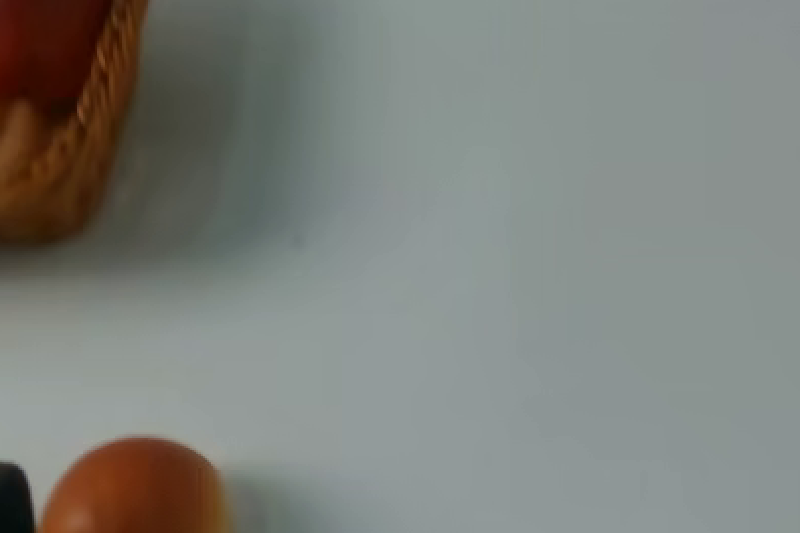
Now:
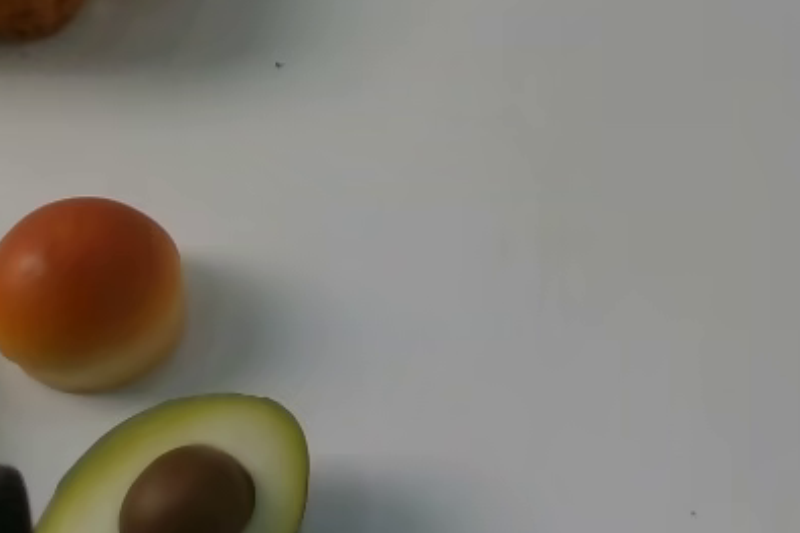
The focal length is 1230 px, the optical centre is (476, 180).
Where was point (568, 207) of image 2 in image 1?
[596, 368]
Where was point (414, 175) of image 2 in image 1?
[441, 348]
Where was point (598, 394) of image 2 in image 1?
out of view
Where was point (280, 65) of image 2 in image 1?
[300, 240]
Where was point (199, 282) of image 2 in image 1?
[244, 499]
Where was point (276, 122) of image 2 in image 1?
[302, 304]
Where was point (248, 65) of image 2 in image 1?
[269, 244]
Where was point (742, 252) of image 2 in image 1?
[773, 401]
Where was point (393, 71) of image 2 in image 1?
[411, 233]
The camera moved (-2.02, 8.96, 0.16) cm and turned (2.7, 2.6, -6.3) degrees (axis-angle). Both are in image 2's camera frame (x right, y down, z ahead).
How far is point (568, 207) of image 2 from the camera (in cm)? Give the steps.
Match in image 1: (596, 368)
Lens distortion: small
With the camera's turn undone = (596, 368) rotated by (-2.7, -2.6, 6.3) degrees = (516, 436)
Disparity in y = 436 - 207 = 229 px
Pixels from centre = 436 - 180 = 256 px
Depth = (focal length · move down - pixels from centre · move ahead) / disparity = (1230 · 8.96 - 256 · 0.16) / 229 = (11020.8 - 40.96) / 229 = 10979.84 / 229 = 47.9 cm
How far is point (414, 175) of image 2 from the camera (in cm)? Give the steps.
Match in image 1: (441, 348)
Lens distortion: small
With the camera's turn undone = (441, 348) rotated by (-2.7, -2.6, 6.3) degrees = (363, 400)
Disparity in y = 400 - 175 = 225 px
Pixels from centre = 400 - 180 = 220 px
Depth = (focal length · move down - pixels from centre · move ahead) / disparity = (1230 · 8.96 - 220 · 0.16) / 225 = (11020.8 - 35.2) / 225 = 10985.6 / 225 = 48.8 cm
